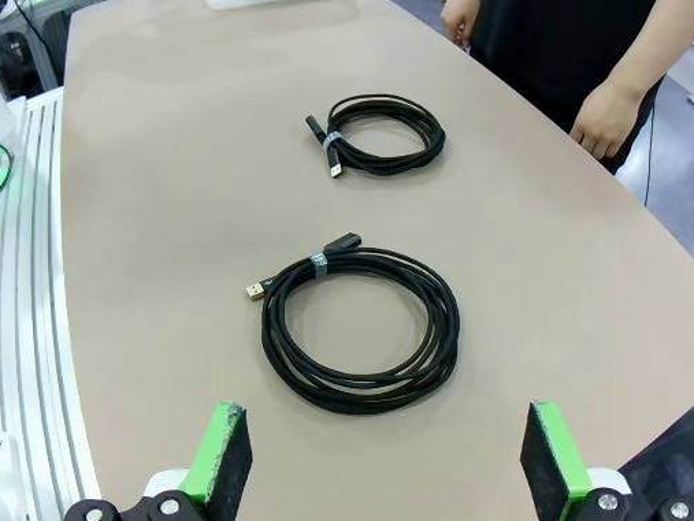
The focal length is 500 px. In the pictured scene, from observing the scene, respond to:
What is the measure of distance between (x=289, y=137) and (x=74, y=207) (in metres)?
0.253

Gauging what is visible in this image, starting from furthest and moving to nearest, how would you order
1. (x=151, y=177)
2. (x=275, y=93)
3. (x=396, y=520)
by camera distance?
1. (x=275, y=93)
2. (x=151, y=177)
3. (x=396, y=520)

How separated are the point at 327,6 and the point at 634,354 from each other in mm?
769

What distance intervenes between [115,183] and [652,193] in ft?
7.070

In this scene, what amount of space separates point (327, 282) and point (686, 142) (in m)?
2.708

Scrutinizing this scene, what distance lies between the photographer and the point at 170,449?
32.0 cm

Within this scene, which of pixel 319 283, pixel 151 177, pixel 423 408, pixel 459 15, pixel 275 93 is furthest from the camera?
pixel 459 15

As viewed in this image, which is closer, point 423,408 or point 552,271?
point 423,408

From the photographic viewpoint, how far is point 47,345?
53.5 cm

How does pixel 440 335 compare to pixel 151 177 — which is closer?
pixel 440 335

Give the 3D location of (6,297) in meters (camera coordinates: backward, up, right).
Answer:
(-0.582, -0.043, -0.480)

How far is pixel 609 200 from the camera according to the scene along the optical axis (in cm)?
49.9

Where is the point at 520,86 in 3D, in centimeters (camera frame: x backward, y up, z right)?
(-80.5, 31.2, 30.3)

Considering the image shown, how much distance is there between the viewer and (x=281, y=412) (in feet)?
1.123

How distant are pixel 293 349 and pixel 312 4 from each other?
0.725m

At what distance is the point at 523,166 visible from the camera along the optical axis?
53.0 centimetres

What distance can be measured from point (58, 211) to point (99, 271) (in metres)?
0.356

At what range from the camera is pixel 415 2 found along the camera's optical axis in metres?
3.168

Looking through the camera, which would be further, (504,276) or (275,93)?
(275,93)

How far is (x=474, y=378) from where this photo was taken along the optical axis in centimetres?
36.0

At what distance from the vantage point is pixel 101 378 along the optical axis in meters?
0.355

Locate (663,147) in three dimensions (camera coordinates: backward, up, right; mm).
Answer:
(-2183, 626, 1639)

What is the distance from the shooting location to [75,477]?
42.9cm
